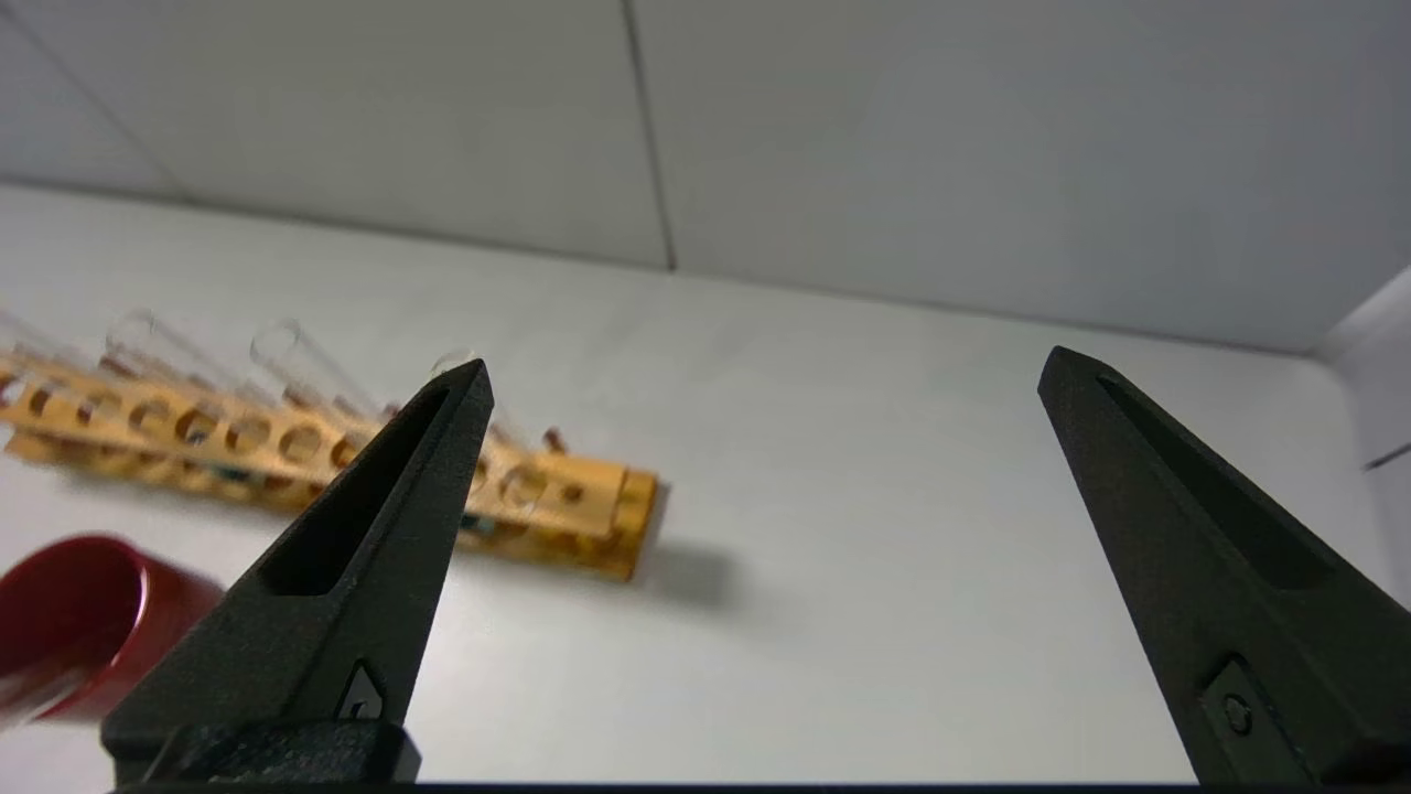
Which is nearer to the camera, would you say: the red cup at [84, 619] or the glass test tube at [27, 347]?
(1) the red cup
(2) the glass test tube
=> 1
